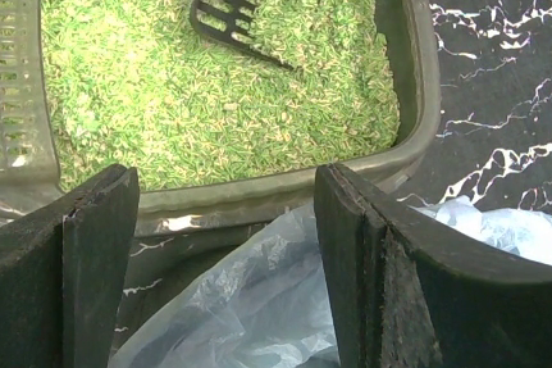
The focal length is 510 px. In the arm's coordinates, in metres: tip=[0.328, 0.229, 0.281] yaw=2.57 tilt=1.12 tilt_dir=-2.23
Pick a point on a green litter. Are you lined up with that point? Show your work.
Green litter: at (151, 98)
Going straight down, the gripper lands at: (167, 199)
Gap right in the picture ≈ -0.009 m
Gap up in the picture ≈ 0.083 m
Picture right, in the arm's axes = (cos(yaw), sin(yaw)) = (cos(2.57), sin(2.57)) = (-0.841, 0.541)
Picture up, in the arm's axes = (-sin(yaw), cos(yaw)) = (-0.541, -0.841)
Move = gap right * picture right + gap up * picture up = -0.009 * (-0.841, 0.541) + 0.083 * (-0.541, -0.841) = (-0.037, -0.075) m
New position = tip + move = (0.328, 0.229) + (-0.037, -0.075) = (0.291, 0.154) m
Length of the move = sqrt((-0.037)^2 + (-0.075)^2) = 0.084 m
Lined up (within 0.02 m)? 0.084 >= 0.02, so no
